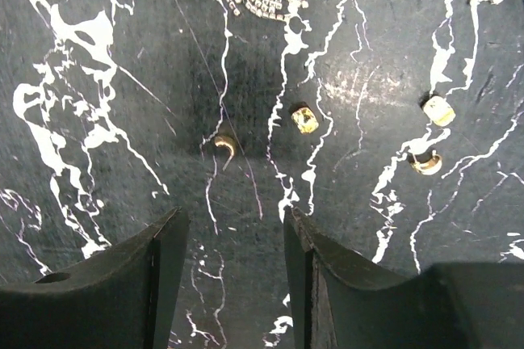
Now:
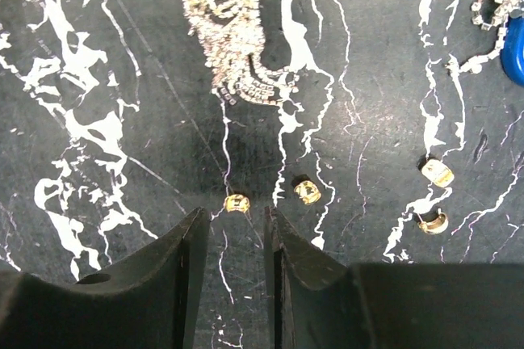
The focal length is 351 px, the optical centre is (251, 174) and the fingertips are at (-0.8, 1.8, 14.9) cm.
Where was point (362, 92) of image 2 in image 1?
[374, 15]
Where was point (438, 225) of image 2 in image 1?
[431, 167]
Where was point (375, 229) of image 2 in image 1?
[368, 166]
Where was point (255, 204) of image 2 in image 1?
[249, 130]
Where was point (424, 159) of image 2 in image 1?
[427, 96]
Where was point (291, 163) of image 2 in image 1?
[291, 88]
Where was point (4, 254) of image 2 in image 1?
out of view
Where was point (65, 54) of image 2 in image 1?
out of view
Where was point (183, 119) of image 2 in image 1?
[181, 27]
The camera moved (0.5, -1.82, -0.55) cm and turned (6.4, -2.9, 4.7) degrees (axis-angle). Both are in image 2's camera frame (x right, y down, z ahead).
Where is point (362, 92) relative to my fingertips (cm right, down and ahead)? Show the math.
Match in image 1: (374, 15)
Lens distortion: small
Without the rotation = (374, 15) rotated by (-6.4, 2.9, -4.7) degrees = (377, 48)
Parallax in y = 48 - 92 = -44 px
Pixels from centre = 48 - 174 = -126 px
Depth = (focal length · move down - pixels from centre · move ahead) / parallax = (351 · (-1.82) - (-126) · (-0.55)) / (-44) = (-638.82 - 69.3) / (-44) = -708.12 / (-44) = 16.1 cm
Right of the camera = (x - centre x) · depth / focal length = (362 - 251) · 16.1 / 351 = 5.1 cm
Down from the camera = (y - centre y) · depth / focal length = (92 - 174) · 16.1 / 351 = -3.8 cm
From the fingertips = (right, down, depth) - fingertips = (5.1, -3.8, 16.1) - (-0.8, 1.8, 14.9) = (5.9, -5.6, 1.2) cm
Between the fingers? no
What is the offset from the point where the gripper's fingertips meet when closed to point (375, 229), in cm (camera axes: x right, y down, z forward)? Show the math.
Match in image 1: (368, 166)
Lens distortion: small
Without the rotation = (368, 166) rotated by (-6.4, 2.9, -4.7) degrees = (389, 195)
Parallax in y = 195 - 229 = -34 px
Pixels from centre = 195 - 174 = 21 px
Depth = (focal length · move down - pixels from centre · move ahead) / parallax = (351 · (-1.82) - 21 · (-0.55)) / (-34) = (-638.82 - (-11.55)) / (-34) = -627.27 / (-34) = 18.4 cm
Right of the camera = (x - centre x) · depth / focal length = (375 - 251) · 18.4 / 351 = 6.5 cm
Down from the camera = (y - centre y) · depth / focal length = (229 - 174) · 18.4 / 351 = 2.9 cm
From the fingertips = (right, down, depth) - fingertips = (6.5, 2.9, 18.4) - (-0.8, 1.8, 14.9) = (7.3, 1.1, 3.5) cm
Between the fingers? no
